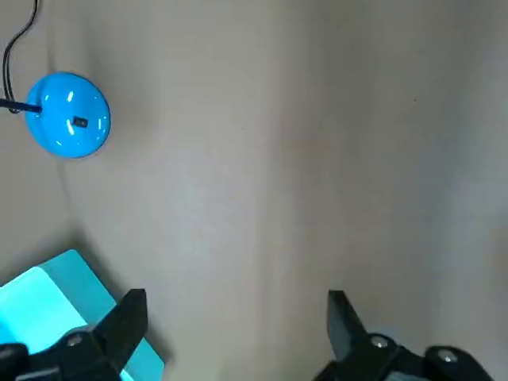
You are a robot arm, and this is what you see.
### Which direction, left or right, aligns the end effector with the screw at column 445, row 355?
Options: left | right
right

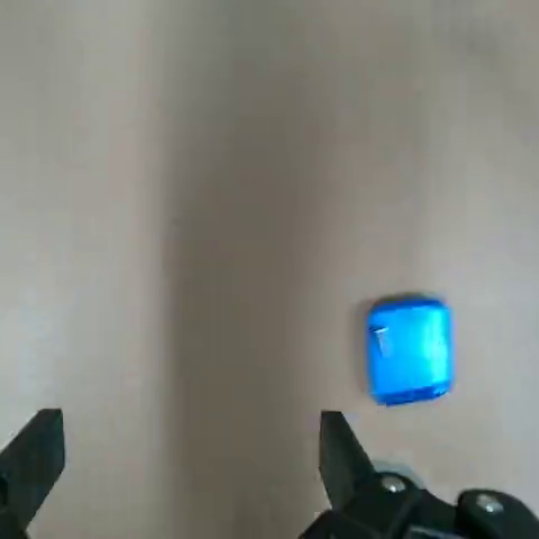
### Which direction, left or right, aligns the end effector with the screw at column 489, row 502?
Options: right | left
right

